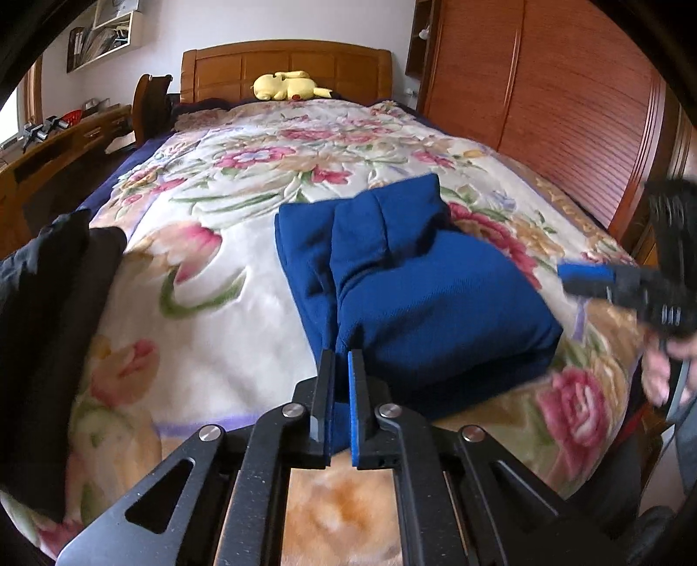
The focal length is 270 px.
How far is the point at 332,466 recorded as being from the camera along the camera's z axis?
13.6cm

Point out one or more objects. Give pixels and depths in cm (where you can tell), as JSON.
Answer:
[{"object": "wooden wardrobe", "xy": [545, 100]}, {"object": "black garment", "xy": [52, 305]}, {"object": "floral blanket", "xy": [209, 279], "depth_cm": 26.4}, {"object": "blue garment", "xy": [418, 279]}, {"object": "yellow plush toy", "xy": [288, 86], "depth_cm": 117.7}]

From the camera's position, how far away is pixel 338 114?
1153 millimetres

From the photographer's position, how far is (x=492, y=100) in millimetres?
851

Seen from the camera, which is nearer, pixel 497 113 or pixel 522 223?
pixel 522 223

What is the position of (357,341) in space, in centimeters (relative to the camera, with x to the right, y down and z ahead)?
(0.9, 2.7, 14.5)

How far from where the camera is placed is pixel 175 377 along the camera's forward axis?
0.582ft

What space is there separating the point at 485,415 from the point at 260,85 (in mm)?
1689

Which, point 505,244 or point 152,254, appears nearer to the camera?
point 152,254

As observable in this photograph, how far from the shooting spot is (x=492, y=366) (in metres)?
0.173

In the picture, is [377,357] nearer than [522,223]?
Yes

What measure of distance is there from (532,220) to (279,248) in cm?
55.8

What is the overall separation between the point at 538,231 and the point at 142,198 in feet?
2.733

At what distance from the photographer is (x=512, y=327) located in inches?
6.21

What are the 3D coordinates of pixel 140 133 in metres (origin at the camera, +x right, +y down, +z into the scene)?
(-0.822, -0.655, 0.717)

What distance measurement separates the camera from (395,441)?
66 mm

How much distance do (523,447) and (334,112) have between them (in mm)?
1484

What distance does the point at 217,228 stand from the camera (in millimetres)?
336
